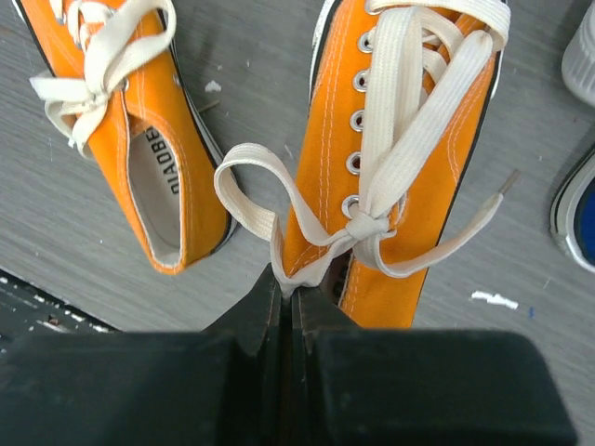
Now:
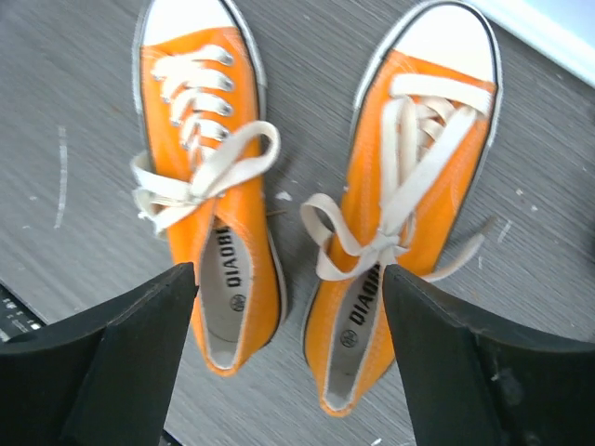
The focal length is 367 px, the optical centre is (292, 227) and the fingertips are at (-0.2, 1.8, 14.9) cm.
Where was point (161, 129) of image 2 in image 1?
[49, 31]
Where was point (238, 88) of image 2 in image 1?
out of view
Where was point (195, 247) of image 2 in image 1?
[120, 155]
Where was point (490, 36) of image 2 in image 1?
out of view
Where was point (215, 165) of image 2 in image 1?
[104, 49]
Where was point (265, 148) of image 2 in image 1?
[165, 23]
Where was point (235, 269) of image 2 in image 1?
[175, 175]
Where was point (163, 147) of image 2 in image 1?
[57, 51]
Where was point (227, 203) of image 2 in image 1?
[133, 93]
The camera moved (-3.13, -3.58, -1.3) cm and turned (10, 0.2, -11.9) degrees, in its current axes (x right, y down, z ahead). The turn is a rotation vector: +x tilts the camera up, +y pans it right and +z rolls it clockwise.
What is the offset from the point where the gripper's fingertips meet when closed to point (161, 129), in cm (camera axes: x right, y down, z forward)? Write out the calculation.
In image 1: (49, 31)
Lens distortion: small
Corrected for the turn = (49, 31) rotated by (-10, -0.2, 11.9) degrees = (103, 65)
Shift in y = 65 - 129 = -64 px
Pixels from centre = 65 - 227 = -162 px
Depth = (focal length * move down - pixels from centre * move ahead) / shift = (367 * (-3.58) - (-162) * (-1.3)) / (-64) = (-1313.86 - 210.6) / (-64) = -1524.46 / (-64) = 23.8 cm
Right of the camera = (x - centre x) * depth / focal length = (161 - 292) * 23.8 / 367 = -8.5 cm
Down from the camera = (y - centre y) * depth / focal length = (129 - 227) * 23.8 / 367 = -6.4 cm
From the fingertips = (right, down, depth) - fingertips = (-8.5, -6.4, 23.8) - (-0.2, 1.8, 14.9) = (-8.3, -8.2, 8.9) cm
Would closing now pinch that exact spot? no
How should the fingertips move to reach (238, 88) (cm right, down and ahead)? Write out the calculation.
In image 1: out of view, so can't triangulate
Estimated depth ≈ 22.1 cm
Right of the camera = (x - centre x) * depth / focal length = (238 - 292) * 22.1 / 367 = -3.3 cm
Down from the camera = (y - centre y) * depth / focal length = (88 - 227) * 22.1 / 367 = -8.4 cm
From the fingertips = (right, down, depth) - fingertips = (-3.3, -8.4, 22.1) - (-0.2, 1.8, 14.9) = (-3.1, -10.2, 7.2) cm
Would closing now pinch that exact spot? no
